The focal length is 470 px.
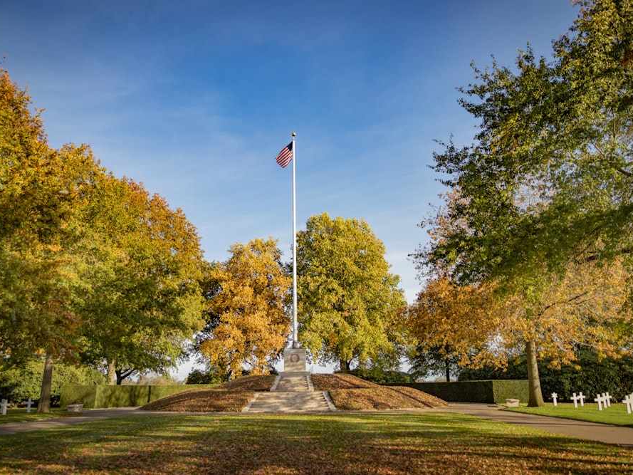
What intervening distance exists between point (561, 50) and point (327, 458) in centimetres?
1282

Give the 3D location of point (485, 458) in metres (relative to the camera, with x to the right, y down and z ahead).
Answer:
(3.52, 4.62, 9.88)

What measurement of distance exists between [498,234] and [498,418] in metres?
10.2

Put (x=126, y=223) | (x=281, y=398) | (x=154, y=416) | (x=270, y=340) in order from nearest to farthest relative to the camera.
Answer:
(x=154, y=416) → (x=281, y=398) → (x=126, y=223) → (x=270, y=340)

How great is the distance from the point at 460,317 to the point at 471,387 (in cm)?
1074

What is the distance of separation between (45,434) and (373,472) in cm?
1126

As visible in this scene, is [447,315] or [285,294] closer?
[447,315]

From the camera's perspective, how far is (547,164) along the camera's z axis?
534 inches

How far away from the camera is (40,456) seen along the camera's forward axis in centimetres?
1051

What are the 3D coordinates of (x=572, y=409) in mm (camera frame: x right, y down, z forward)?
(11854, 7962, 22004)

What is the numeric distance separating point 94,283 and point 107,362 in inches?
452

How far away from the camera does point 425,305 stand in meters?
27.5

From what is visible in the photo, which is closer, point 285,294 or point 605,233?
point 605,233

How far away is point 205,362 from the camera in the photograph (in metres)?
40.0

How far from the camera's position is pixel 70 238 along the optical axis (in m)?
16.6

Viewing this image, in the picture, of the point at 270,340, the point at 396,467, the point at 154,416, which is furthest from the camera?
the point at 270,340

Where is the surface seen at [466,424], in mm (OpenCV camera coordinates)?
(5090, 6379, 16129)

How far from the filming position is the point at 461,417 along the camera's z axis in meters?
19.0

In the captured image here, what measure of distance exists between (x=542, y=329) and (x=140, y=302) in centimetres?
2041

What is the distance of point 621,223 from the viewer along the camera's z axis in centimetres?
1019

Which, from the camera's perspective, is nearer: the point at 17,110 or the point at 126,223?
the point at 17,110

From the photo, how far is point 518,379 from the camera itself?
33.6m

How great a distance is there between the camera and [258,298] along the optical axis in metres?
37.5
